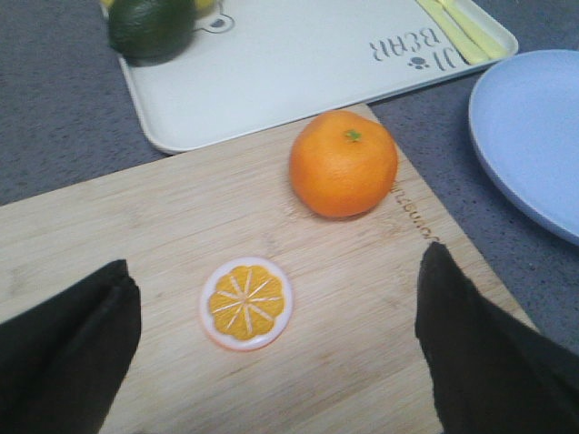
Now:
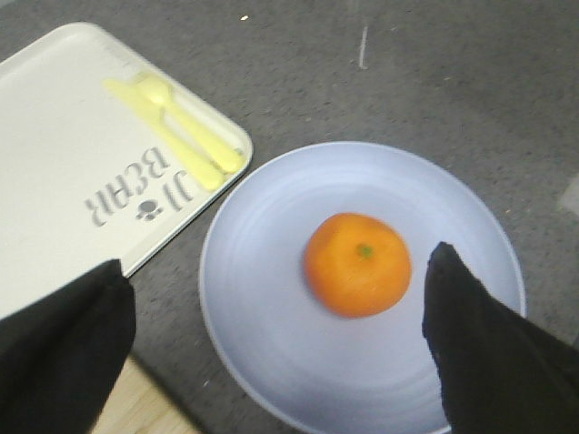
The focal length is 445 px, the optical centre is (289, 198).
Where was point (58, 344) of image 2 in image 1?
on the gripper
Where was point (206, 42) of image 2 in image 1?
out of view
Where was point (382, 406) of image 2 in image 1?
out of view
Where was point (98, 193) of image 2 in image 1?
[380, 41]
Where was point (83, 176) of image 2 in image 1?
[370, 28]
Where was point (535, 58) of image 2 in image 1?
out of view
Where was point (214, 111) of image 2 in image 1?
[488, 17]
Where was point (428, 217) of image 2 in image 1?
out of view
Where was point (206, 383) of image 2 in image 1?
[447, 182]
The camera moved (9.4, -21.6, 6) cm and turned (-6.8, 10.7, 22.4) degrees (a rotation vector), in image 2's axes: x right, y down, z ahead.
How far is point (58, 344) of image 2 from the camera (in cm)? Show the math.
In image 1: it moves with the camera, so can't triangulate
Depth: about 7.5 cm
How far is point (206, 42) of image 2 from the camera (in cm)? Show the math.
In image 1: out of view, so can't triangulate
Depth: about 47.3 cm
